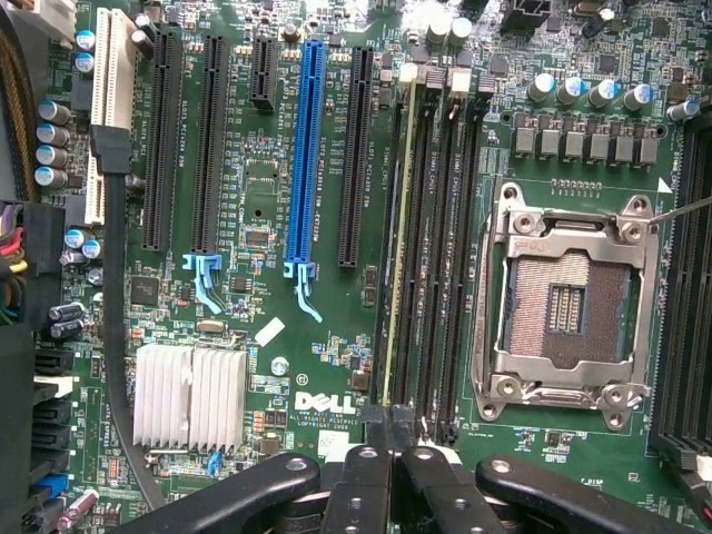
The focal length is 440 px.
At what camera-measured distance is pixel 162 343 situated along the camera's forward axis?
0.635ft

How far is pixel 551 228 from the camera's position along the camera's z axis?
0.187m

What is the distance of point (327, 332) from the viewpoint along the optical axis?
192mm

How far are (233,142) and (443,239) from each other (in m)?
0.100

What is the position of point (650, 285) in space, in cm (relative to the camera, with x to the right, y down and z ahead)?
(12.8, 0.6, 18.8)

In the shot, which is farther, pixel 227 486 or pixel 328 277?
pixel 328 277

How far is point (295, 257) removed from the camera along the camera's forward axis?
0.591 feet

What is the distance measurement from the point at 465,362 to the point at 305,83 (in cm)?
13.5

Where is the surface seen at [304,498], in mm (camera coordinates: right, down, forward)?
(-11, 49, 94)

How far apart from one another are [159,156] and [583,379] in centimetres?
20.2

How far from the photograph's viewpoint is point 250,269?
19.1 centimetres

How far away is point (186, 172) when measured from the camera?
189 mm

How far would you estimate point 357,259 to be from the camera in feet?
0.624

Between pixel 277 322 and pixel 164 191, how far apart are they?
0.240 ft

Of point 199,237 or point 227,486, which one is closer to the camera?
point 227,486

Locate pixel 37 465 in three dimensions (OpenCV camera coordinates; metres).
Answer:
(-0.133, 0.081, 0.181)

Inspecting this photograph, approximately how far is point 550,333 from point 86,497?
0.217 metres

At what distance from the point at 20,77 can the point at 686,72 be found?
0.908 feet

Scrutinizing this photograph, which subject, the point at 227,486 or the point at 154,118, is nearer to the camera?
the point at 227,486

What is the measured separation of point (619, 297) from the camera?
0.188 meters

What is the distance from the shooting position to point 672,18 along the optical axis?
18.6 cm
